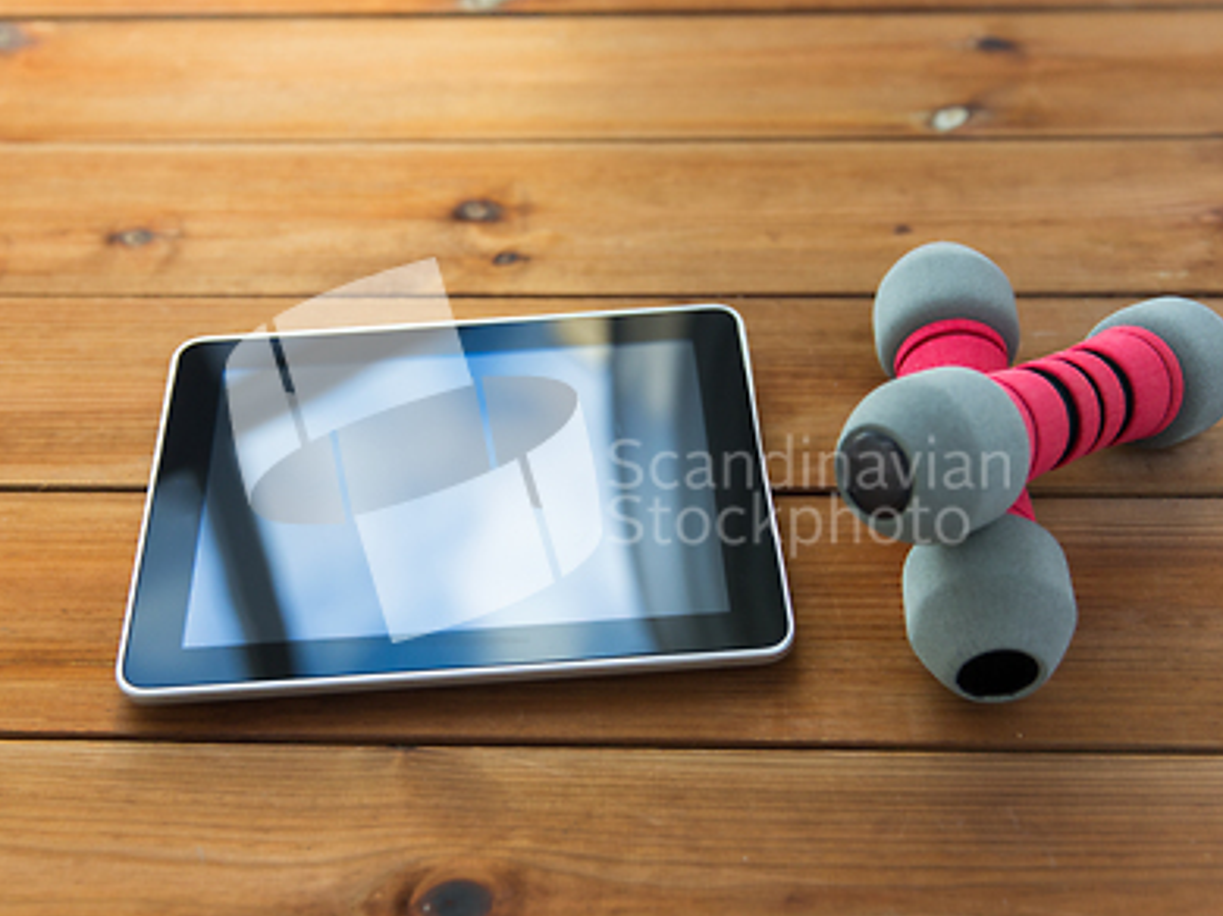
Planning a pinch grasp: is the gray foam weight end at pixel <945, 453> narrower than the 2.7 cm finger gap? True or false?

false

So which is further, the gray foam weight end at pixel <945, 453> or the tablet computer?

The tablet computer.

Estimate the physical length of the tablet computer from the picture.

I'd say 25.3 cm.

